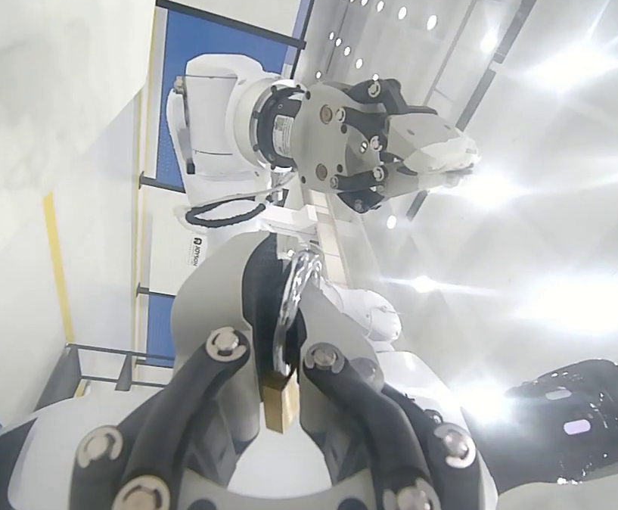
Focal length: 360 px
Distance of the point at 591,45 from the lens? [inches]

about 150.0 in

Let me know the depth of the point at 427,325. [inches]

about 201.1 in

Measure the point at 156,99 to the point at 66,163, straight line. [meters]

about 3.087 m

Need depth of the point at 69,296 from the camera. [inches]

about 91.6 in

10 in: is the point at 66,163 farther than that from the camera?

yes

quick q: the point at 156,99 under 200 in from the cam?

yes

